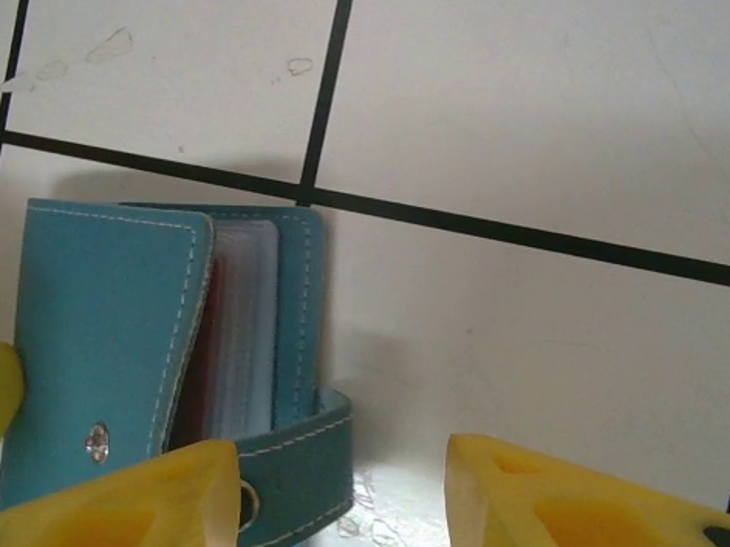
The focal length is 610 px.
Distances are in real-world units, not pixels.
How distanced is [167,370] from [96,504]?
0.05 m

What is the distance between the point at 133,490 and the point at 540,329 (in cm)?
8.7

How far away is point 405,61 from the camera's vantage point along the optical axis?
0.450 feet

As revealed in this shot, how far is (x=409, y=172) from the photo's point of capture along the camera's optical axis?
137 millimetres

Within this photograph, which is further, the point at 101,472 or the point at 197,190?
the point at 197,190

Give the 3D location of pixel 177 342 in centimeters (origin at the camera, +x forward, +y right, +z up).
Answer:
(11.7, -3.7, -1.3)

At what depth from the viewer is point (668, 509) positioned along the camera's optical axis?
70 millimetres

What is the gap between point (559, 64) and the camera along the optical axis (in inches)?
5.05

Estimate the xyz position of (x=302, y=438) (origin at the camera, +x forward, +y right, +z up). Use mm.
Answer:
(115, -12, -31)

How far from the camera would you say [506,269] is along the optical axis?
132 mm

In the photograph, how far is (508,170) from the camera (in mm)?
132

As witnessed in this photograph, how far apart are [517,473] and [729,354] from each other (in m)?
0.07

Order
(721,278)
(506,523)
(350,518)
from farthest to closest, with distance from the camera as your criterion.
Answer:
(350,518)
(721,278)
(506,523)

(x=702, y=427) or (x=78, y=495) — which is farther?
(x=702, y=427)

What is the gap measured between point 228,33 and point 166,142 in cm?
3.2

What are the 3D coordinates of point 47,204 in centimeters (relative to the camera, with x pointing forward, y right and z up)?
(14.7, -8.0, 1.7)

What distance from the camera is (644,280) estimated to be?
0.409ft

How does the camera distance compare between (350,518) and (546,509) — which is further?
(350,518)

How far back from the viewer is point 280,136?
0.15 metres

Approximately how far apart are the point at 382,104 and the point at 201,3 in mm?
57

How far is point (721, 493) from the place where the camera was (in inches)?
4.79

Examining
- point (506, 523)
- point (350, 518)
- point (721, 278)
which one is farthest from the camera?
point (350, 518)

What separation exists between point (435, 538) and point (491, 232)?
6.8cm
